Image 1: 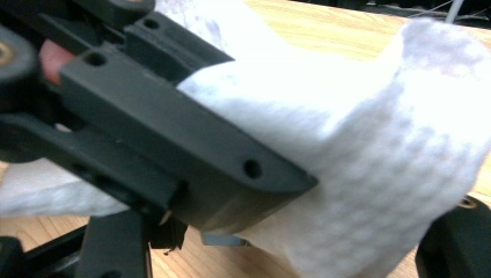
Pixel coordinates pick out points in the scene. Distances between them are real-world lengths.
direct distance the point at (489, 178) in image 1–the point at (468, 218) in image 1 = 14.8 centimeters.
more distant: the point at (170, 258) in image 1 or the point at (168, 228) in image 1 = The point at (170, 258) in image 1.
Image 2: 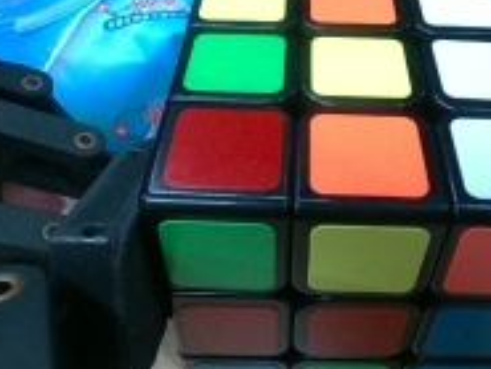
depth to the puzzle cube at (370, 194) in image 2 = 7.2 centimeters.
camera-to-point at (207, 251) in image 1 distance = 15.4 centimeters.
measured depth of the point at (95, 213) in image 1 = 6.4 centimeters.
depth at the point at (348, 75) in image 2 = 8.6 centimeters.
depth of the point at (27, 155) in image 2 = 14.3 centimeters.
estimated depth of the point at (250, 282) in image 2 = 8.2 centimeters.
